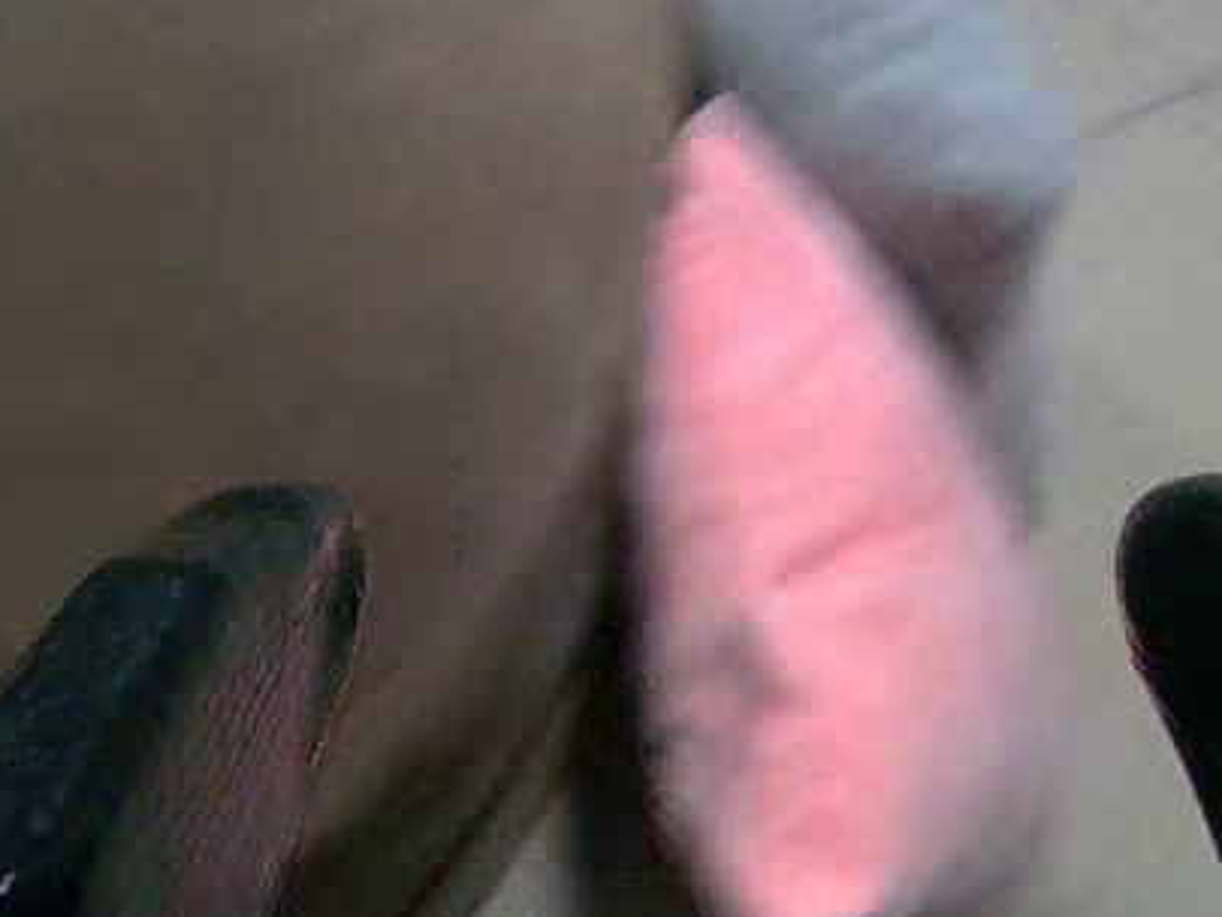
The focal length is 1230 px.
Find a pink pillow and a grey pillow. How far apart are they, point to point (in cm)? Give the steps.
Pink pillow: at (840, 595), depth ≈ 35.7 cm
Grey pillow: at (846, 13), depth ≈ 44.0 cm
Offset in the image plane ≈ 19.9 cm
Depth offset = 44.0 − 35.7 = 8.3 cm
Distance = √(offset in the image plane² + depth offset²) = √(19.9² + 8.3²) = 21.6 cm
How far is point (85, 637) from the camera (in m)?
0.069
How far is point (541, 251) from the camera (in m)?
0.373
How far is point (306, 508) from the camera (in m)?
0.095
